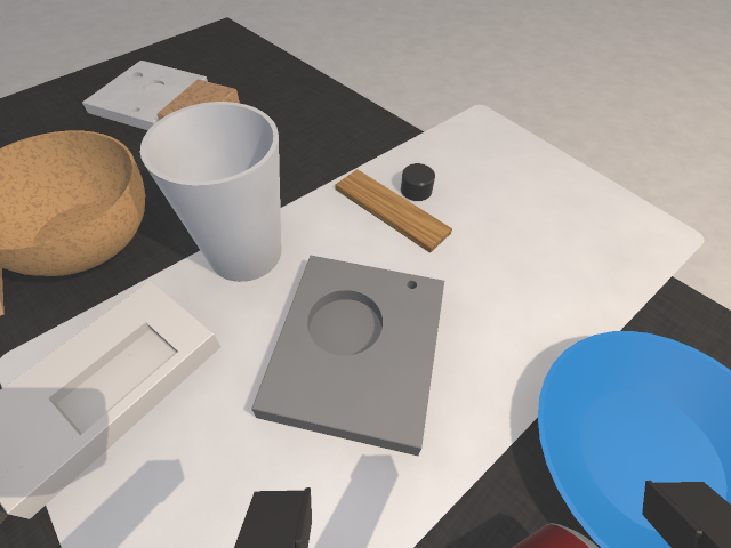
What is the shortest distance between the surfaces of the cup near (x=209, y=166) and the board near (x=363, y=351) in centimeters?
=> About 2.5cm
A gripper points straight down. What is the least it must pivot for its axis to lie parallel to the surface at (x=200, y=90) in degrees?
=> About 90 degrees
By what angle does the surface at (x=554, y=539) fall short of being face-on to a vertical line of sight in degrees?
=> About 60 degrees
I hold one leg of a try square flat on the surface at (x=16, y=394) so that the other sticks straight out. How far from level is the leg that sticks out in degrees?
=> About 90 degrees
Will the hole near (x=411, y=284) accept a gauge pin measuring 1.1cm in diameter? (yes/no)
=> No
